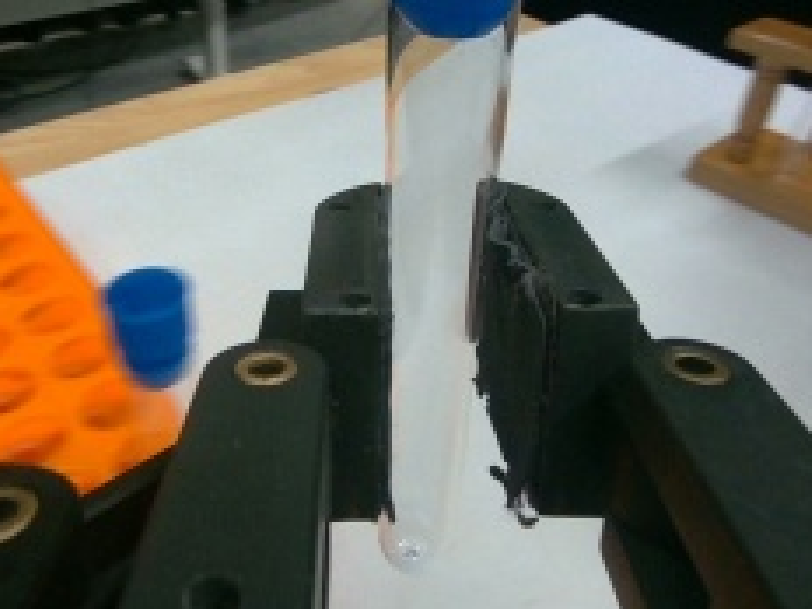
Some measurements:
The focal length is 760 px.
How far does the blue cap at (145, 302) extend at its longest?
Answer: 2.2 cm
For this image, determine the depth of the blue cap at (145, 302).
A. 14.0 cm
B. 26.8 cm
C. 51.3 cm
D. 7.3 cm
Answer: A.
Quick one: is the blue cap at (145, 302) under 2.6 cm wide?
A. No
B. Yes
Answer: B.
